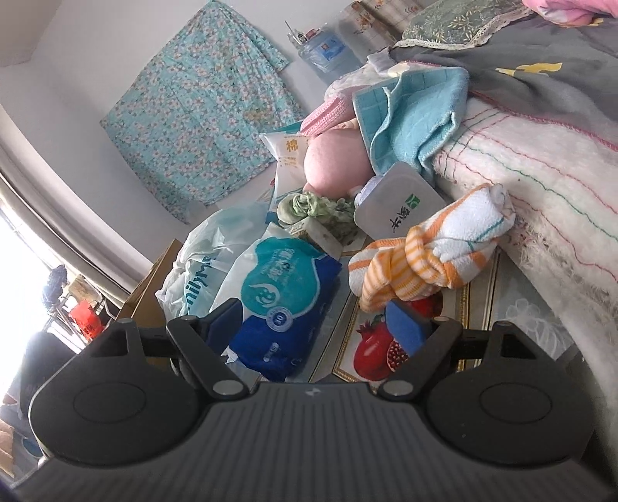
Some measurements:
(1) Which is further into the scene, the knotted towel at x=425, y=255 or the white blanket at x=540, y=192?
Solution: The more distant is the knotted towel.
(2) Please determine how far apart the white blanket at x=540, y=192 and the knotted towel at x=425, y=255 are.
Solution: My estimate is 0.078 metres.
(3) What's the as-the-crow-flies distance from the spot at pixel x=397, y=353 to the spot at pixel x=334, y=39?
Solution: Looks like 1.693 metres.
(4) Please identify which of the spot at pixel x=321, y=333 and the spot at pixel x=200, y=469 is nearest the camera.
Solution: Pretty sure it's the spot at pixel x=200, y=469.
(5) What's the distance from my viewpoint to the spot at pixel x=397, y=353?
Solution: Looks like 0.175 metres.
